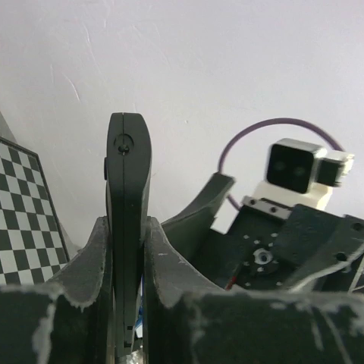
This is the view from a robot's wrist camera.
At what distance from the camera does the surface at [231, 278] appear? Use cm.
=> 28.1 cm
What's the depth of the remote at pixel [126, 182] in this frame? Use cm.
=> 9.7 cm
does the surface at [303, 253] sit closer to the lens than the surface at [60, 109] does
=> yep
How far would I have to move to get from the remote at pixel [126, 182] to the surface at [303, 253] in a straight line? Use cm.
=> 21.3 cm
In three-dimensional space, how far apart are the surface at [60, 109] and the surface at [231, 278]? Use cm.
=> 59.5 cm
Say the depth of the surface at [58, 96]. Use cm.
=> 71.1 cm
